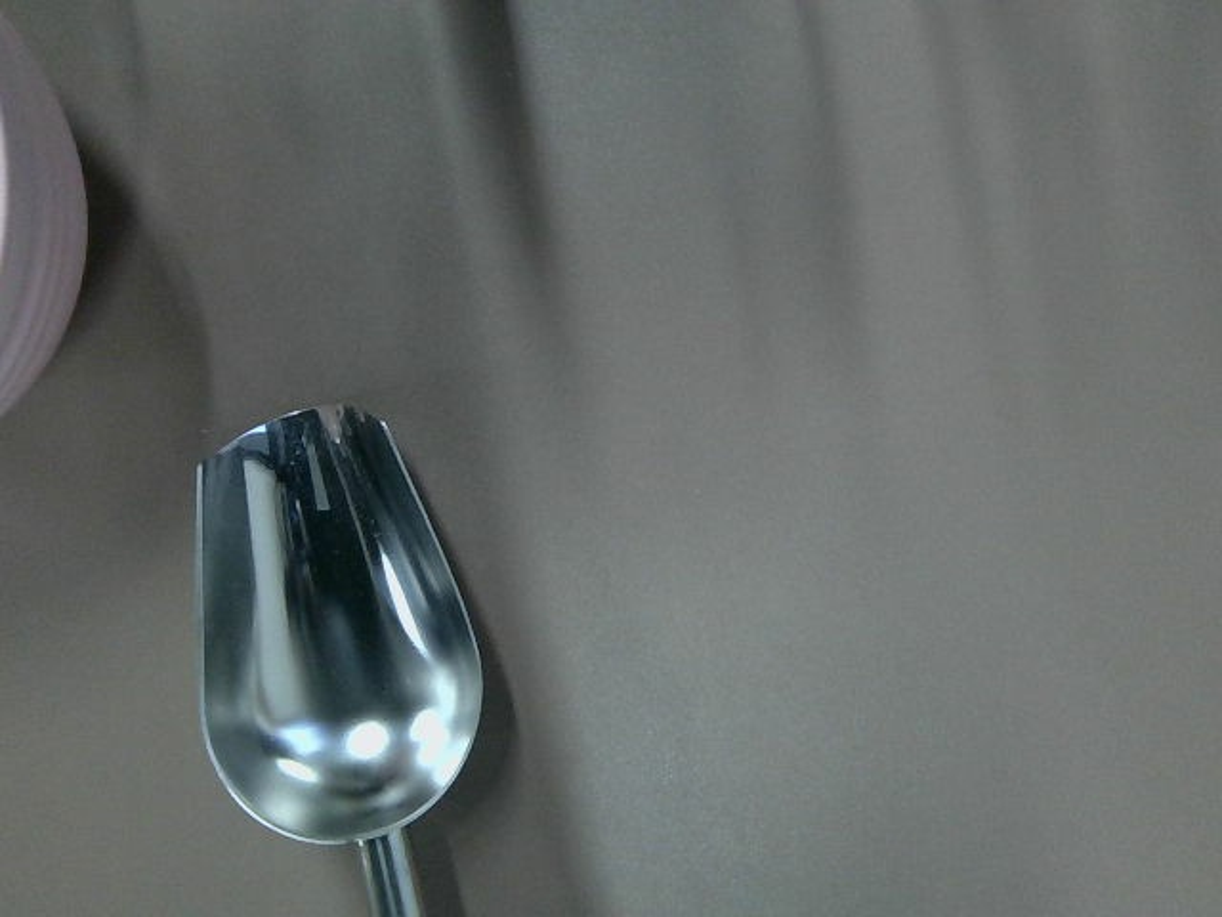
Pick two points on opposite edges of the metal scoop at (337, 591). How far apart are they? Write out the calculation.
Real size ≈ 14.9 cm
Endpoints: (333, 407), (344, 840)
Size in pixels = √((344 − 333)² + (840 − 407)²) = 433 px
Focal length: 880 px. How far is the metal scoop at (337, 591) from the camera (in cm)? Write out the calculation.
Depth = focal length × real size ÷ size in pixels = 880 × 14.9 ÷ 433 = 30.3 cm
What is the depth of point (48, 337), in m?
0.277
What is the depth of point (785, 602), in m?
0.327
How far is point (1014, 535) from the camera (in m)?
0.322
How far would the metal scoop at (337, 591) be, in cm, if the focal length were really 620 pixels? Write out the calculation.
Depth = focal length × real size ÷ size in pixels = 620 × 14.9 ÷ 433 = 21.3 cm
